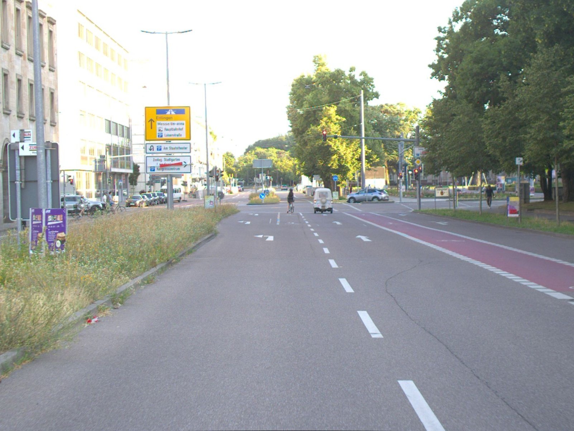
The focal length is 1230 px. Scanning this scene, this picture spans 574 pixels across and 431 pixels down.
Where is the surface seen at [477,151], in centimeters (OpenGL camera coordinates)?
(1049, 350, -6762)

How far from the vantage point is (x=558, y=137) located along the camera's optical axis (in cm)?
4798

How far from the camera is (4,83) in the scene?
69263 millimetres

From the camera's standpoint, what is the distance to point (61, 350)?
11220 mm

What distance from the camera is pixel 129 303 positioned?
1666cm

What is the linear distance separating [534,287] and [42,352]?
1135 cm

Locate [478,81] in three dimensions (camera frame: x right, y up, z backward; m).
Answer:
(10.89, 7.59, -70.14)

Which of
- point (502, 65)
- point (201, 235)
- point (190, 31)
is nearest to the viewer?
point (201, 235)

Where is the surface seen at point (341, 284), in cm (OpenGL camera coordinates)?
(92, -116, -2072)

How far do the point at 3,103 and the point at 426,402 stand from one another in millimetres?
62802

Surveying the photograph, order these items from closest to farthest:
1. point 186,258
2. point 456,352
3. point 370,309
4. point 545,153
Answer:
point 456,352, point 370,309, point 186,258, point 545,153

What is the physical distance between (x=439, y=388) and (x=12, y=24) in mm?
64760

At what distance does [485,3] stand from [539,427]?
234ft

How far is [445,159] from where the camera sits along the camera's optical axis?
3082 inches

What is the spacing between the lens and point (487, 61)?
223ft

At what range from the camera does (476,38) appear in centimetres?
7636

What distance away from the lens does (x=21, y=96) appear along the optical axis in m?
73.1

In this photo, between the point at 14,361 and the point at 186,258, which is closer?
the point at 14,361

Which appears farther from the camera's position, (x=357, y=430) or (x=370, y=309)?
(x=370, y=309)

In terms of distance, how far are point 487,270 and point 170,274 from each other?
255 inches

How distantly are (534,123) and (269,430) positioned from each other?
52036 mm

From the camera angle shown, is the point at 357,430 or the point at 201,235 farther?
the point at 201,235

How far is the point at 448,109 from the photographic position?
258 ft
